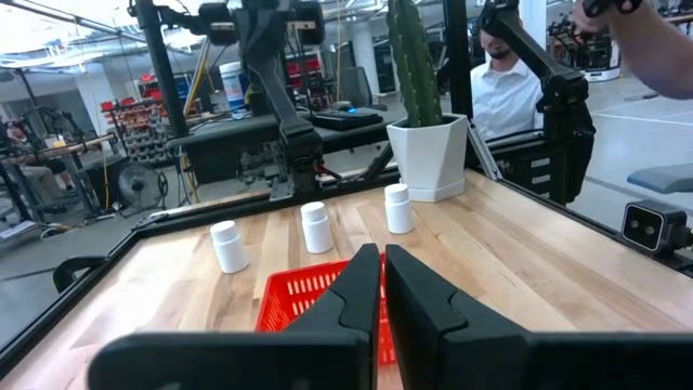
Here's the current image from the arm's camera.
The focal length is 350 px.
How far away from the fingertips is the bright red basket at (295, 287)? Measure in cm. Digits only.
26.4
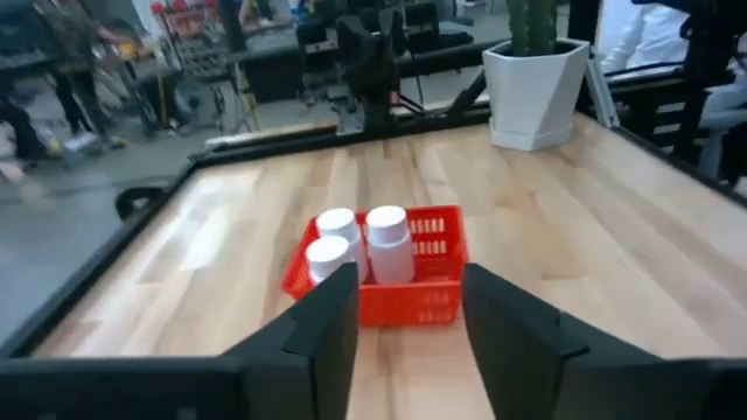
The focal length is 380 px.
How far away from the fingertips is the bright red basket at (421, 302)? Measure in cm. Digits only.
18.6
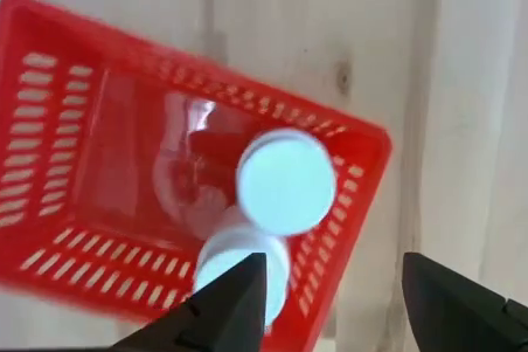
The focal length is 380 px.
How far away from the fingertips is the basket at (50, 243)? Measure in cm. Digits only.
15.6
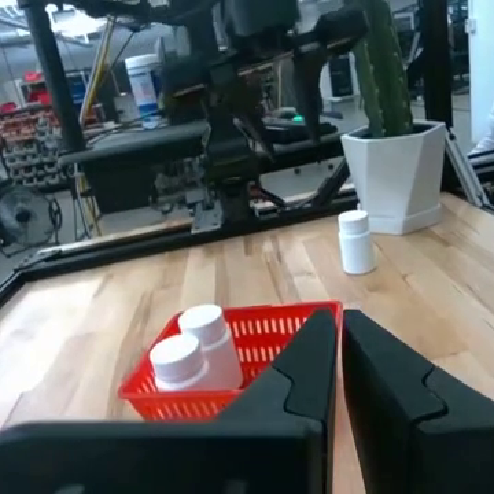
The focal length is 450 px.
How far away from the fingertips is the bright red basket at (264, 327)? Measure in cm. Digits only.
27.1
